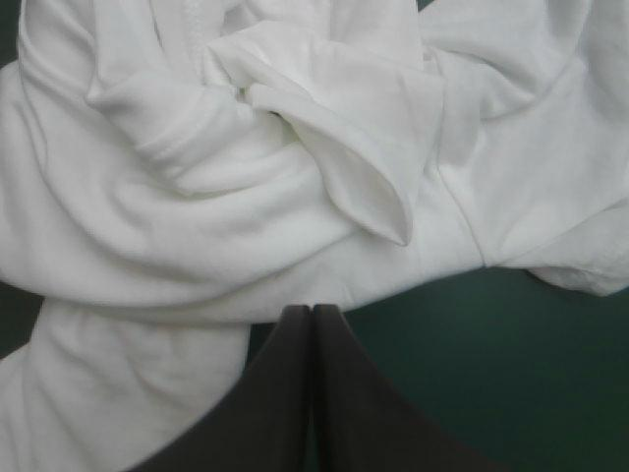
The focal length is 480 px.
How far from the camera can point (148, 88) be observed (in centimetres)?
14.9

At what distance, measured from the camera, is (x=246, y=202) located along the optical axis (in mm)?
167

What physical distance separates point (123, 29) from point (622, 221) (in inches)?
8.10

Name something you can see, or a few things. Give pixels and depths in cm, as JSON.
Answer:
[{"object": "T-shirt", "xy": [246, 197], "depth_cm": 16.7}]

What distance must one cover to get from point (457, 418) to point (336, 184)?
11.5 centimetres

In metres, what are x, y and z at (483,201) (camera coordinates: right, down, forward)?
(0.070, -0.004, 0.198)

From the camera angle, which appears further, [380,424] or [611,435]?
[611,435]

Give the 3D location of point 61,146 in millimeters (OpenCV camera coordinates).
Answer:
(-87, -23, 171)

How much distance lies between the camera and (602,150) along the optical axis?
0.206 metres

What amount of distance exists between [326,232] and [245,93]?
0.060 m

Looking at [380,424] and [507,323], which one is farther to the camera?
[507,323]

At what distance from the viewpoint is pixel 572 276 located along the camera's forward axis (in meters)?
0.207

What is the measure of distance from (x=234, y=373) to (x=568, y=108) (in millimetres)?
177

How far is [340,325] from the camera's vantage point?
10.3cm

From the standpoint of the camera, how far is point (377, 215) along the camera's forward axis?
0.183 metres

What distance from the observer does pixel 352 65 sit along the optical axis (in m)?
0.191

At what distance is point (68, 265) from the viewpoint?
0.575 feet
